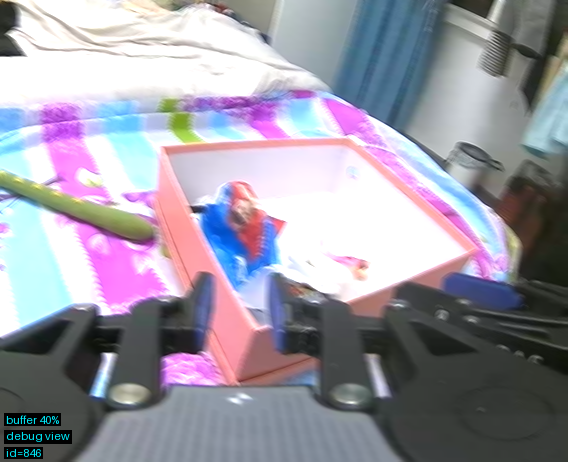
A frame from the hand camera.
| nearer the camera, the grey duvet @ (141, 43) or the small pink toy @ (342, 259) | The small pink toy. |
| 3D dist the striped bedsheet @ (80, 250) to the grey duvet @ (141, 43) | 29.5 inches. |
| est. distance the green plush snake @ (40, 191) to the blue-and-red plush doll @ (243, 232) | 12.4 inches. |
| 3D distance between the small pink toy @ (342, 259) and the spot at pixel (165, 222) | 10.1 inches. |
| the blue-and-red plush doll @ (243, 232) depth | 16.9 inches. |
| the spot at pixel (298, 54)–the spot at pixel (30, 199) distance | 81.1 inches. |
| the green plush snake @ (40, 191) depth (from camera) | 18.4 inches. |
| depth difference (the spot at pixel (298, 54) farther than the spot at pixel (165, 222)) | 66.1 inches. |
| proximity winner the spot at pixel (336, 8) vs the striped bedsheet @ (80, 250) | The striped bedsheet @ (80, 250). |
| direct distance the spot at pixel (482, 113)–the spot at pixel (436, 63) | 17.7 inches. |
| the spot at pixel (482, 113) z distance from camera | 80.8 inches. |
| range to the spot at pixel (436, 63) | 85.3 inches. |
